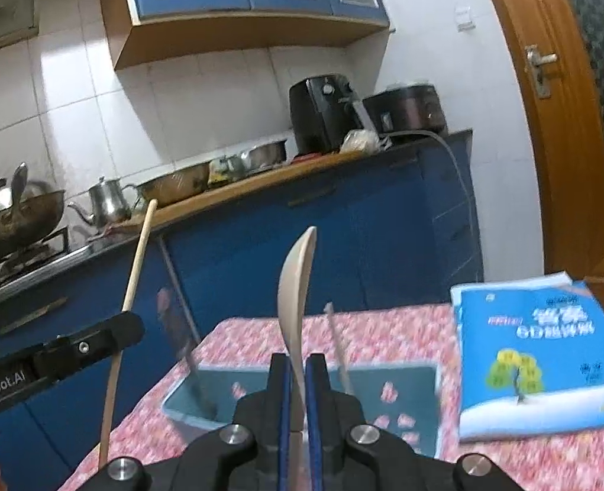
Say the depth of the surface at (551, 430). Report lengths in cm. 21.4 cm
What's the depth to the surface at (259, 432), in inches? 3.1 in
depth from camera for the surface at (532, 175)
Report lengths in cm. 119.9 cm
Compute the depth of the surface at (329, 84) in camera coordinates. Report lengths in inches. 44.7 in
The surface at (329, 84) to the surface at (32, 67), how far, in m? 0.998 m
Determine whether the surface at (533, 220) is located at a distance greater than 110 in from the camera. no
